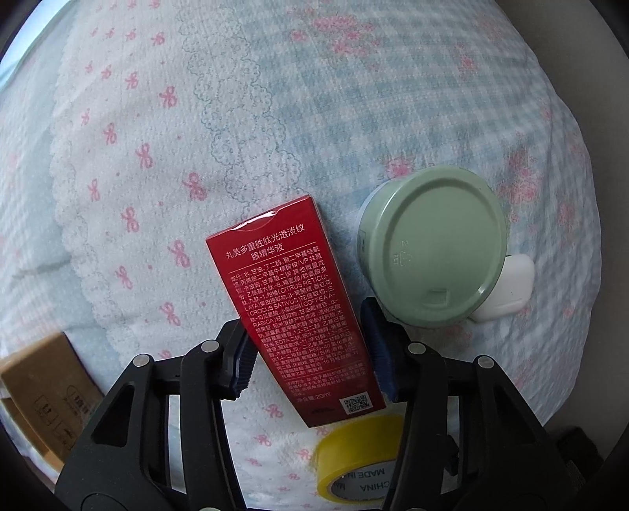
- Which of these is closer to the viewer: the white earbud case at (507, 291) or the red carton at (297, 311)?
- The red carton.
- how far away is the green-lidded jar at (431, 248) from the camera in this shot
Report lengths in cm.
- 8.7 centimeters.
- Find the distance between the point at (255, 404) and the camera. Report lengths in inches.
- 5.2 inches.
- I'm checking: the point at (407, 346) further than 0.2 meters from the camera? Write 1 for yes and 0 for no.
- 0
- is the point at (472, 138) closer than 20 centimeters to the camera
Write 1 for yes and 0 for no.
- 1
